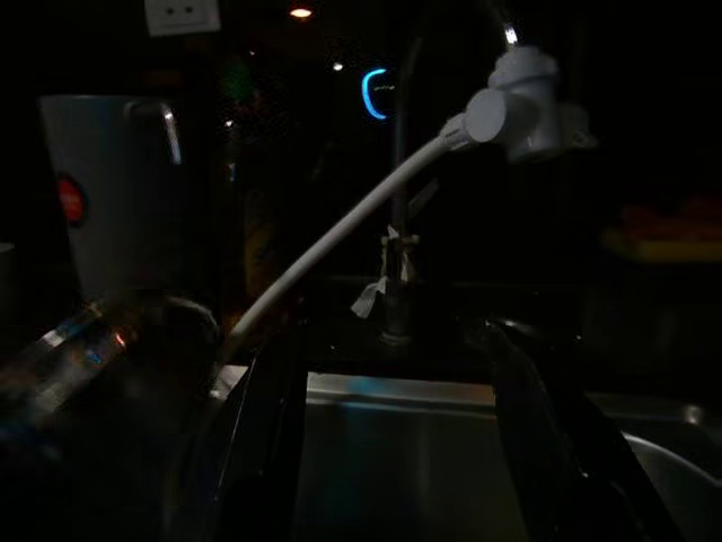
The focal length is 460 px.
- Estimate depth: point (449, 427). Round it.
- In this image, the depth of point (449, 427) is roughly 41 centimeters.
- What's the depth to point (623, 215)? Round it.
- Point (623, 215) is at a depth of 41 centimeters.
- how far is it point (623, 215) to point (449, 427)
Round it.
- Straight-line distance, point (623, 215) to point (449, 427): 25 centimeters.
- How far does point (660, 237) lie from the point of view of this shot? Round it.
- The distance from the camera to point (660, 237) is 37 centimeters.
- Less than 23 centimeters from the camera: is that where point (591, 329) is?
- Nope.
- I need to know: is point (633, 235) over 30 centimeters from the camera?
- Yep.
